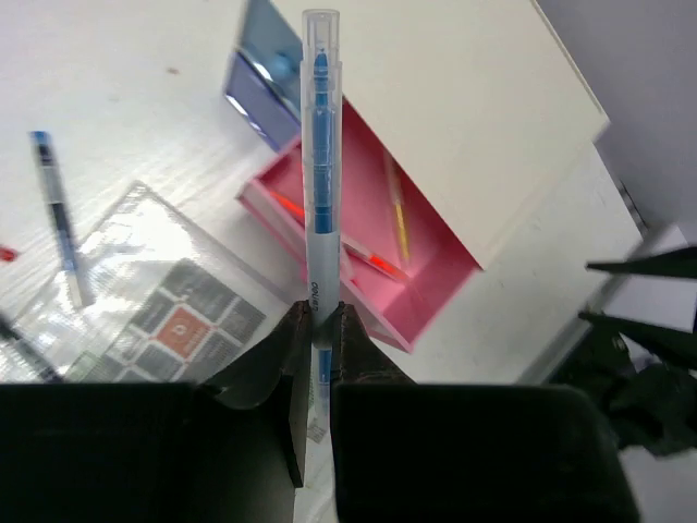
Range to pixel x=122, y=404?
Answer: Somewhere near 33 millimeters.
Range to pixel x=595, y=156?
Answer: Somewhere near 548 millimeters.
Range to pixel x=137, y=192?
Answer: Somewhere near 360 millimeters.
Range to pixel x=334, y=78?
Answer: Somewhere near 104 millimeters.
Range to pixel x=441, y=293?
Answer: Somewhere near 305 millimeters.
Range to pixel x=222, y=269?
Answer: Somewhere near 384 millimeters.
